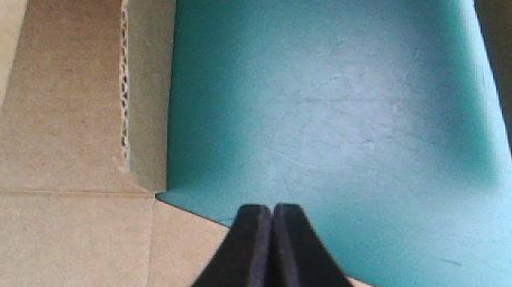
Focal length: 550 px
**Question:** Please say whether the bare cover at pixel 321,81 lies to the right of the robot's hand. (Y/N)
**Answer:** Y.

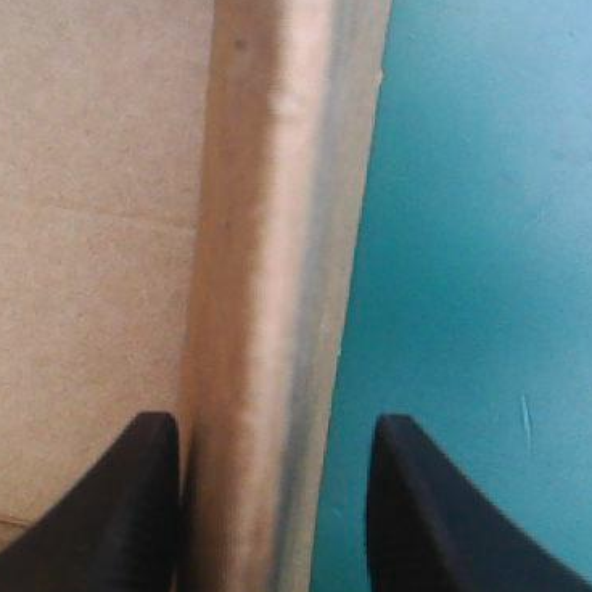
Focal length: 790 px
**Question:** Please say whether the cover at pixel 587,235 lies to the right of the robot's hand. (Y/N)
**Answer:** Y.

